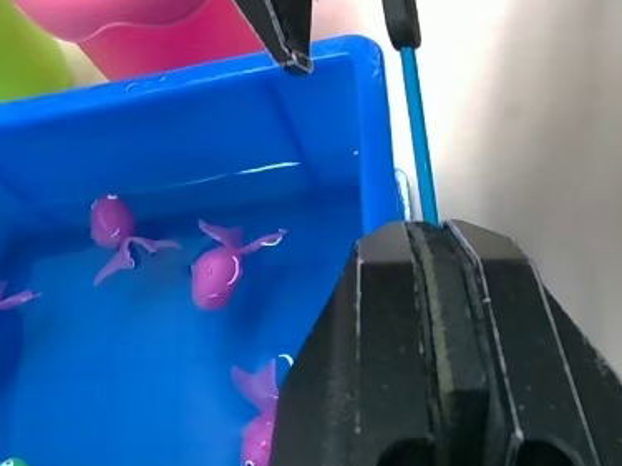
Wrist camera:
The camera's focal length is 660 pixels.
is the spot at [0, 309] nearer to camera compared to the spot at [181, 77]
(yes/no)
No

Tell me the distance between the spot at [181, 77] and the spot at [183, 20]. Give it in cm.
Around 4.7 cm

Between the spot at [0, 309] and the spot at [566, 281], what's the distance? Give it in cm.
Around 22.0 cm

Estimate the distance from the camera to the spot at [566, 281]. Give it in cm.
Around 23.7 cm

